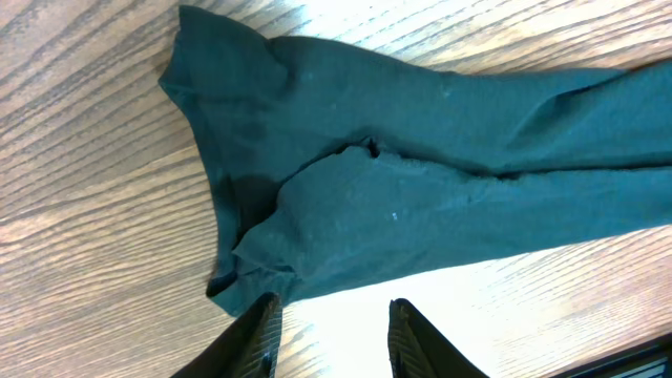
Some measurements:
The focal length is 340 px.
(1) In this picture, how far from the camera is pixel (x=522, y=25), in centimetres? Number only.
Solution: 19
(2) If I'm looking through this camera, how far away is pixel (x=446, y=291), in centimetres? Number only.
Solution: 28
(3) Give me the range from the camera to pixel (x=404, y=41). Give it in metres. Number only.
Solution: 0.18
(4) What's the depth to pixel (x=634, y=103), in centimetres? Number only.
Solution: 21
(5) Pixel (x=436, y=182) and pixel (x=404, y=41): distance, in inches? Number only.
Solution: 3
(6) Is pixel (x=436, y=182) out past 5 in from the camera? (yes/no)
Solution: Yes
